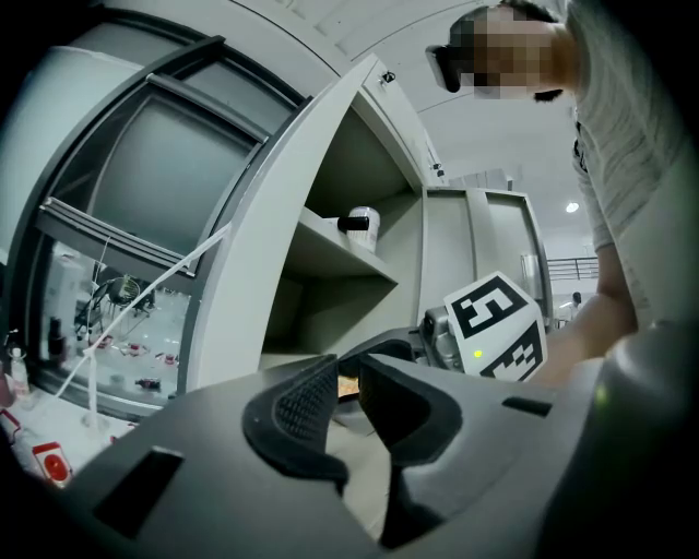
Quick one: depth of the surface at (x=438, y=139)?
1332 millimetres

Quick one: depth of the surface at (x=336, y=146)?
298 millimetres

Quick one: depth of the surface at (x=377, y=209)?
444 millimetres

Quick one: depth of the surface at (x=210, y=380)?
62 millimetres

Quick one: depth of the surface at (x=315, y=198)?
485 millimetres

